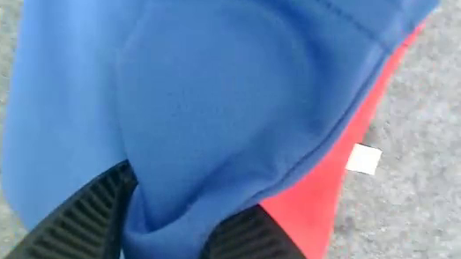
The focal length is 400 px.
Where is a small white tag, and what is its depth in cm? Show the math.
Location: (362, 158)
Endpoints: (360, 171), (367, 146)
Apparent size = sqrt((367 - 360)^2 + (171 - 146)^2) = 26 px
True size: about 1.6 cm
Depth = focal length * true size / apparent size = 400 * 1.6 / 26 = 24.6 cm
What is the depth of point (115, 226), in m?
0.10
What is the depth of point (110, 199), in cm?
10.7
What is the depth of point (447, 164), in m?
0.23
